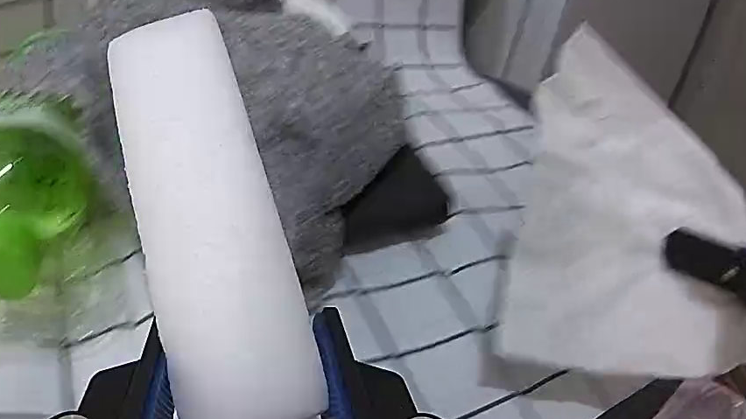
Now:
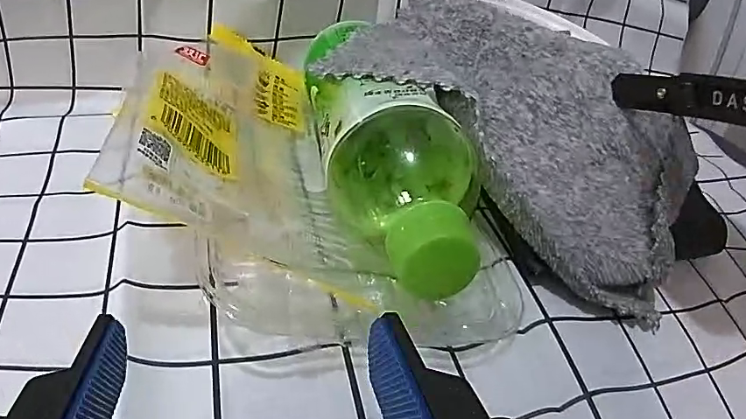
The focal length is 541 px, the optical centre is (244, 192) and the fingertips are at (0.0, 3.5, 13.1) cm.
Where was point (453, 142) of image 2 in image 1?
[61, 150]
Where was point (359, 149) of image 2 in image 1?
out of view
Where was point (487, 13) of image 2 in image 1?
[151, 7]
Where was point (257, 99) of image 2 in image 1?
out of view
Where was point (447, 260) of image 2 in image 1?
out of view
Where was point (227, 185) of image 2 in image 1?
out of view
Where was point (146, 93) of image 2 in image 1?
out of view
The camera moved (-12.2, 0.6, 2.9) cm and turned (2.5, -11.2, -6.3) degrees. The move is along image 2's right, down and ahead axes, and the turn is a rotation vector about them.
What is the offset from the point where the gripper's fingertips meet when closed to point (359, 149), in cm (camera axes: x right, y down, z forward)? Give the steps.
Match in image 1: out of view, so can't triangulate
Depth by eye: about 21.4 cm
Right of the camera = (x - centre x) * depth / focal length = (359 - 244) * 21.4 / 541 = 4.5 cm
Down from the camera = (y - centre y) * depth / focal length = (149 - 192) * 21.4 / 541 = -1.7 cm
Offset = (right, down, depth) - fingertips = (4.5, -1.7, 21.4) - (0.0, 3.5, 13.1) = (4.5, -5.2, 8.3) cm
Between the fingers? no
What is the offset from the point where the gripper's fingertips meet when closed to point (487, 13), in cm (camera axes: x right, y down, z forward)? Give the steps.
Match in image 1: (151, 7)
Lens distortion: too large to triangulate
Depth by eye: about 27.6 cm
Right of the camera: about 14.0 cm
Down from the camera: about -10.3 cm
Offset = (right, down, depth) - fingertips = (14.0, -10.3, 27.6) - (0.0, 3.5, 13.1) = (14.0, -13.8, 14.5) cm
Between the fingers? no
